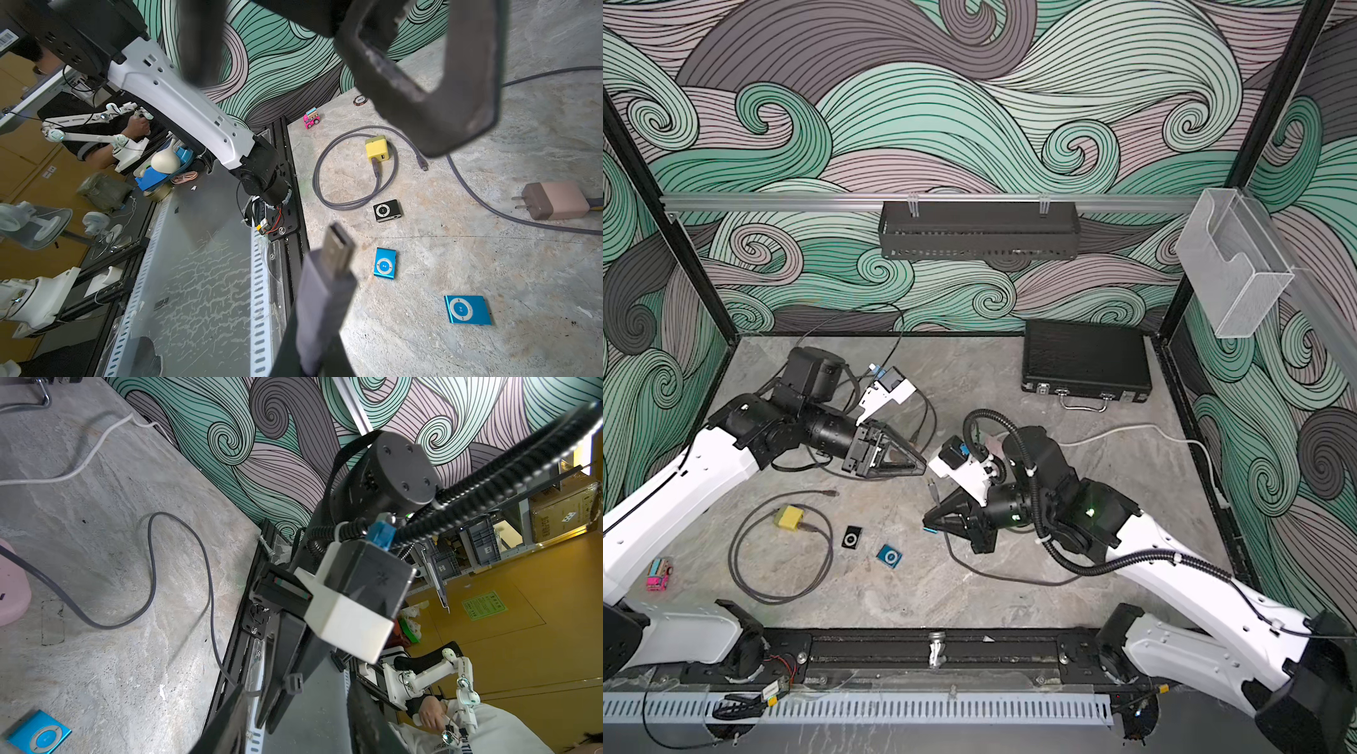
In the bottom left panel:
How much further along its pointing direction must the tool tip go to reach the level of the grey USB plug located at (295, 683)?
about 38 millimetres
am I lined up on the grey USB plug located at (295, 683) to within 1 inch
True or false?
false
